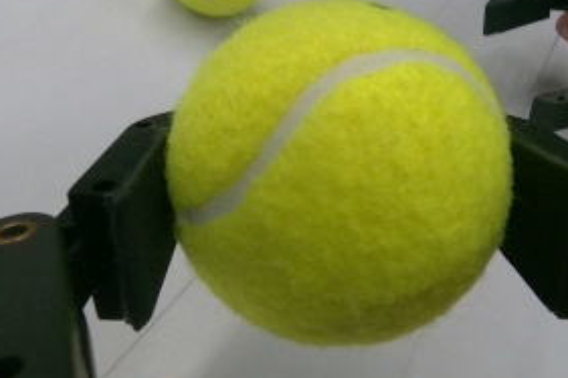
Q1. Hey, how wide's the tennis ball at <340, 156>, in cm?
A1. 6.3 centimeters

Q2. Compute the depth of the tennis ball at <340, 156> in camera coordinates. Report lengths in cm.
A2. Approximately 6.7 centimeters.

